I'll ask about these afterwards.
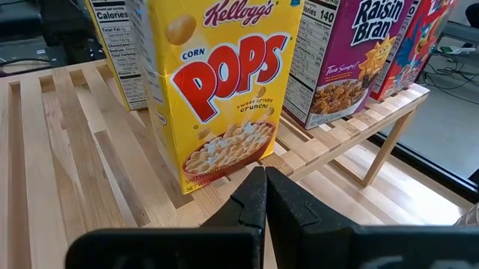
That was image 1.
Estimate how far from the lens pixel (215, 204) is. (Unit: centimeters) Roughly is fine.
15
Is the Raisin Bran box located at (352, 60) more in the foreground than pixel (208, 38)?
no
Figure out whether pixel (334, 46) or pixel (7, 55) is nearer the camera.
pixel (334, 46)
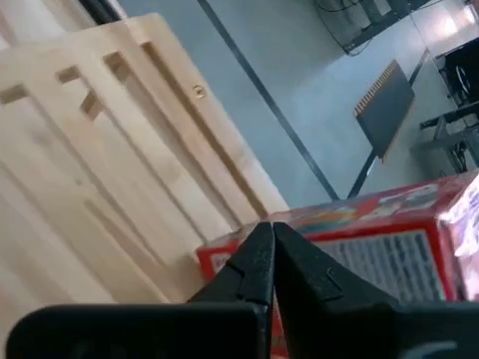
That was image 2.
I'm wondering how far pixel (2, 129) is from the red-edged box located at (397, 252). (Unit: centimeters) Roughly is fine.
16
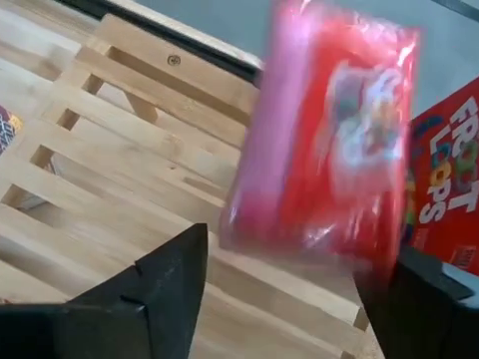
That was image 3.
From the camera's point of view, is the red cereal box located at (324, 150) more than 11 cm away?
no
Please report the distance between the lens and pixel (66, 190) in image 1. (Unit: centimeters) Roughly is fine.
15
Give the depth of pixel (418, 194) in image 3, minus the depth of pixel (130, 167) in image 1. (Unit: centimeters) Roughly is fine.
-4
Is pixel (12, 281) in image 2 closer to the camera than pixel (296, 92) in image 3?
no
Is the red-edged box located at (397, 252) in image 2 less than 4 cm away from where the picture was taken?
no
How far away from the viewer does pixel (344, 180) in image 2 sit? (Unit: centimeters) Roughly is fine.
213
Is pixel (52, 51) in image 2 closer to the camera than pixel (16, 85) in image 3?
yes
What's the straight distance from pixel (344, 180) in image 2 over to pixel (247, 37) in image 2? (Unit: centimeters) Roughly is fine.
109
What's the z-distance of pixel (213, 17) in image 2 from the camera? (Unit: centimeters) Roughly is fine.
175
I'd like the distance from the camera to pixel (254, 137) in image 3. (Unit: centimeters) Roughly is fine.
8
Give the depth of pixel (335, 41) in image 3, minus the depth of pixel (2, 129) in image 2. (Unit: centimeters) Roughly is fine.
-5
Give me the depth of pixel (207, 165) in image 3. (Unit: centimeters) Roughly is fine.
20
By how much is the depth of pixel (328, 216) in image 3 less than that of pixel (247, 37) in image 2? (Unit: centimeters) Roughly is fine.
181
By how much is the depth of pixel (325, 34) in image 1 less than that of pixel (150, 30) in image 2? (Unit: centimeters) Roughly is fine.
4
